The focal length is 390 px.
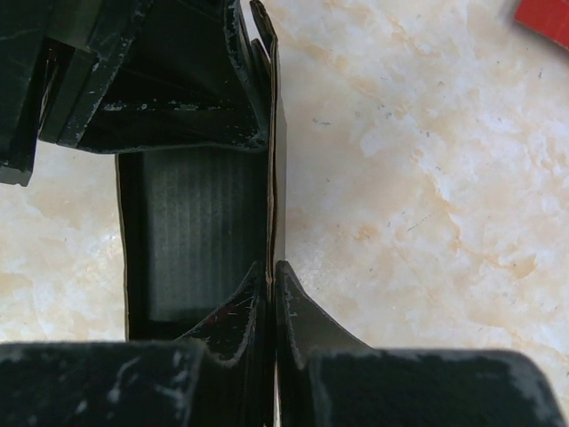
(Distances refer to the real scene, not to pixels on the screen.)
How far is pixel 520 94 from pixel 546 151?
0.042 metres

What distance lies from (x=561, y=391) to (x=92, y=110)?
338 millimetres

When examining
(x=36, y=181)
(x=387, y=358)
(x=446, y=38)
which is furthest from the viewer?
(x=446, y=38)

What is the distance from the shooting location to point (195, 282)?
23.2 centimetres

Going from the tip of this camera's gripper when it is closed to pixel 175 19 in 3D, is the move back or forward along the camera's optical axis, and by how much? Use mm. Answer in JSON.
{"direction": "back", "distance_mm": 50}

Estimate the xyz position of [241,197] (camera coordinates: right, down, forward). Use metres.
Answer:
(-0.025, -0.010, 0.227)

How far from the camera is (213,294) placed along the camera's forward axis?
23.4 cm

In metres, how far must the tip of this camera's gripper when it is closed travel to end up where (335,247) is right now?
0.097

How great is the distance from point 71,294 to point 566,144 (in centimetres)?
32.5

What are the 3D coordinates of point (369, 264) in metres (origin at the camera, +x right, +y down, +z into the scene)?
(0.054, 0.032, 0.243)

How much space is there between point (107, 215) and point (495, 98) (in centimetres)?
24.8

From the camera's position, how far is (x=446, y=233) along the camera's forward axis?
24.7 cm

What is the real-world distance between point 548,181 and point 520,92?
0.061 meters

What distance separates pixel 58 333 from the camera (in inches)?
8.77

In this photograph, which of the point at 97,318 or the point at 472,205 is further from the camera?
the point at 472,205

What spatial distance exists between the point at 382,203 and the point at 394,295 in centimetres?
6.0

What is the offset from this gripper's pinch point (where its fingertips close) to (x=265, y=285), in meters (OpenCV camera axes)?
(-0.002, 0.000, -0.033)

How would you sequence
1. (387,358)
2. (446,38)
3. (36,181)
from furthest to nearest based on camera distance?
(446,38) > (36,181) > (387,358)

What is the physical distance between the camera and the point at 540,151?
9.82 inches

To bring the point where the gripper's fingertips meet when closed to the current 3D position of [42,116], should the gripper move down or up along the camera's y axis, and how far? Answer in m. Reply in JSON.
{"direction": "up", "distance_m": 0.048}

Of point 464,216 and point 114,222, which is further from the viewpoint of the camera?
point 464,216

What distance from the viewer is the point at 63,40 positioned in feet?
0.247

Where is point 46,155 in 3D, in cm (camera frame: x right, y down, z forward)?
(-13.2, -3.2, 21.2)

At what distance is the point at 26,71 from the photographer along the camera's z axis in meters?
0.075

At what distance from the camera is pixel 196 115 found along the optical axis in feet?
0.450

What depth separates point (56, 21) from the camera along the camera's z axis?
0.232 ft
